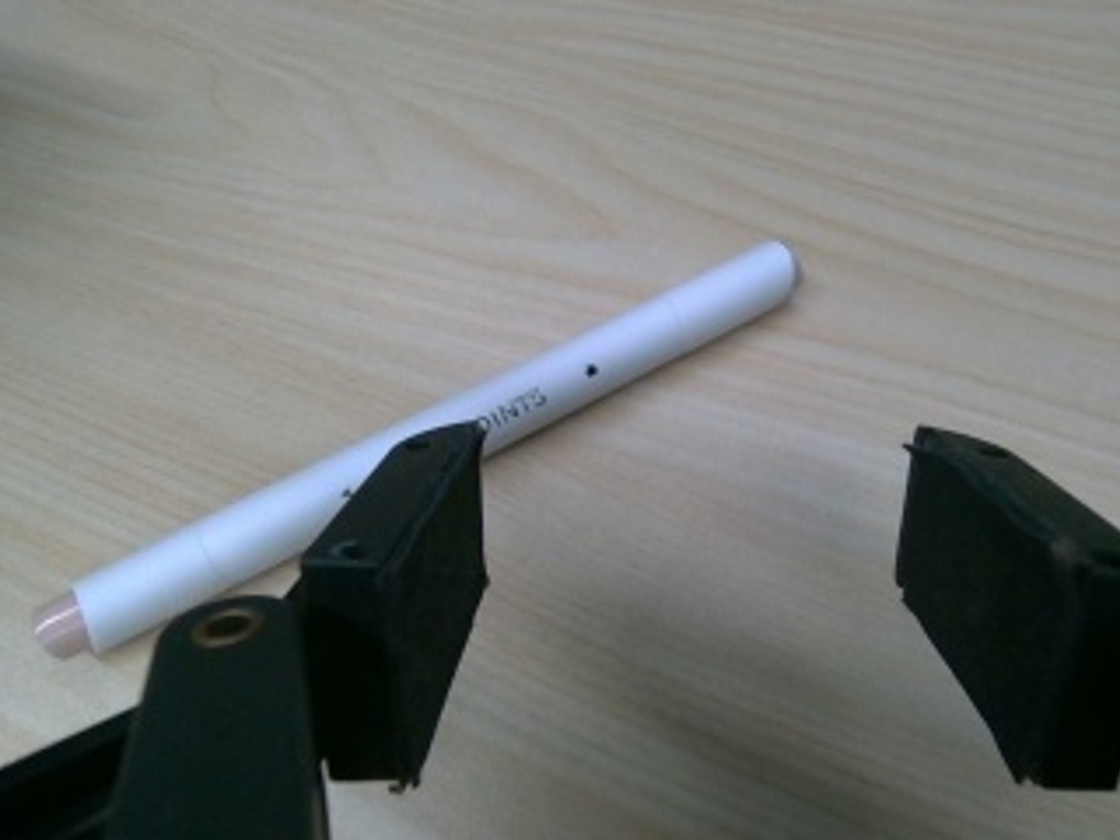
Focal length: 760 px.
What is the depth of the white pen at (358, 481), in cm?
13.3
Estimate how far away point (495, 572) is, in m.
0.134
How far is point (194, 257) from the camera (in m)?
0.170
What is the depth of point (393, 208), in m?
0.174
